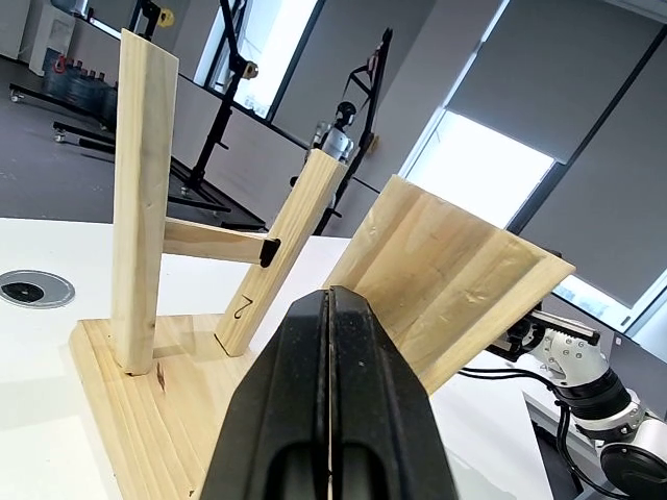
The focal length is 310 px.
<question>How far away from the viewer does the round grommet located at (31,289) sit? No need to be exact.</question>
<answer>293 millimetres</answer>
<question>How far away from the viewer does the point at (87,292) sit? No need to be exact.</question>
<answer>326 millimetres</answer>
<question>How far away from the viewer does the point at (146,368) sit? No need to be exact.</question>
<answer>248 millimetres</answer>
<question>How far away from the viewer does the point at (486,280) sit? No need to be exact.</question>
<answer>99 millimetres</answer>
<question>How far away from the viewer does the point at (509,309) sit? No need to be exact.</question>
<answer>99 millimetres</answer>
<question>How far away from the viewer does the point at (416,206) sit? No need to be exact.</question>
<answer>104 millimetres</answer>
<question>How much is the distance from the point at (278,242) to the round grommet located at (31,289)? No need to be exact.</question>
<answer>235 millimetres</answer>
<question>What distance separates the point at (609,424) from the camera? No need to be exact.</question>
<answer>332 millimetres</answer>
